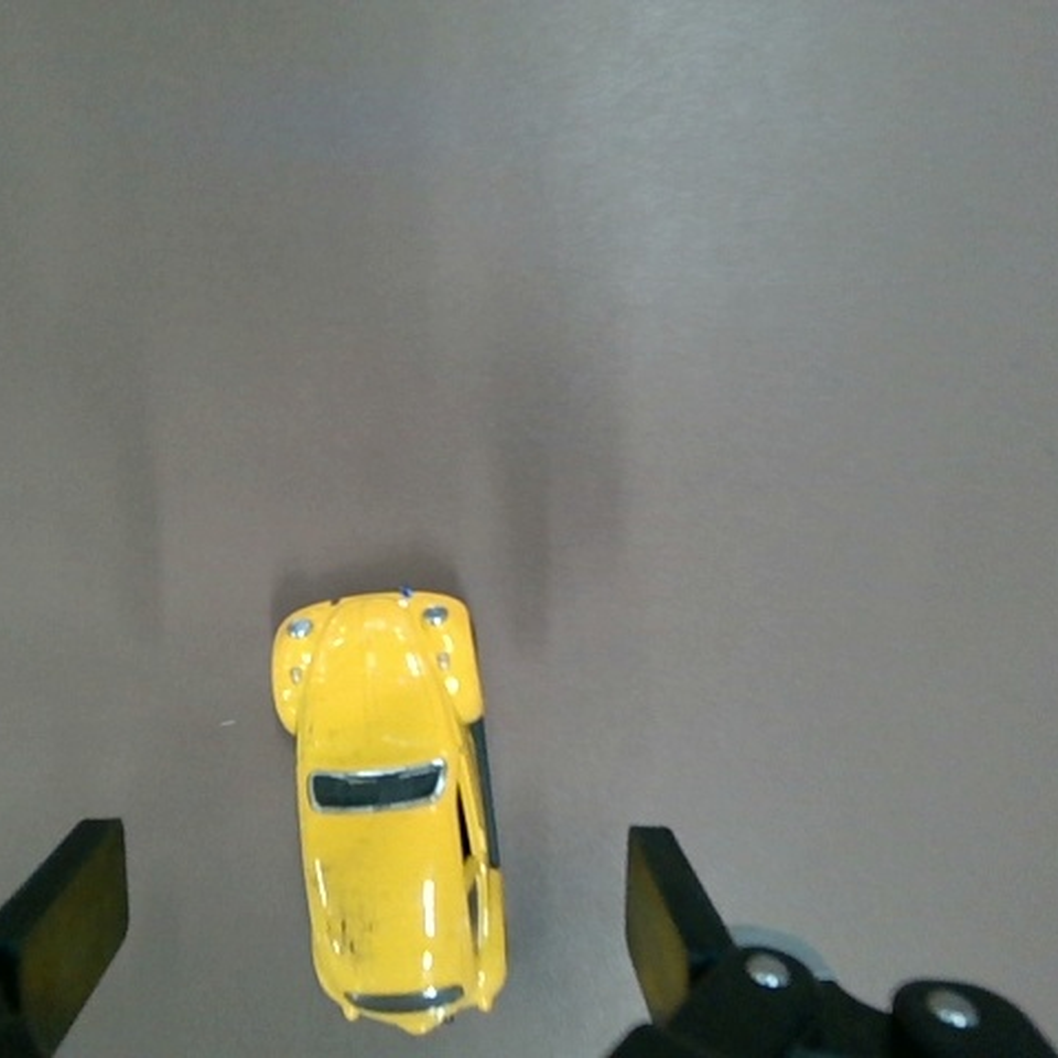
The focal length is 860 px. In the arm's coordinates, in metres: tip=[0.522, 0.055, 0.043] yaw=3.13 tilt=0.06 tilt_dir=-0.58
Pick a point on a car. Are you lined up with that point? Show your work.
Car: at (378, 688)
Where the gripper would land: (390, 812)
Gap right in the image ~ -0.003 m
Gap up in the image ~ 0.024 m
Image right, in the arm's axes = (cos(yaw), sin(yaw)) = (cos(3.13), sin(3.13)) = (-1.000, 0.012)
Image up, in the arm's axes = (-sin(yaw), cos(yaw)) = (-0.012, -1.000)
Move = gap right * image right + gap up * image up = -0.003 * (-1.000, 0.012) + 0.024 * (-0.012, -1.000) = (0.003, -0.024) m
New position = tip + move = (0.522, 0.055) + (0.003, -0.024) = (0.525, 0.031) m
Distance to move = sqrt(0.003**2 + (-0.024)**2) = 0.024 m
Lined up (within 0.02 m)? 0.024 >= 0.02, so no
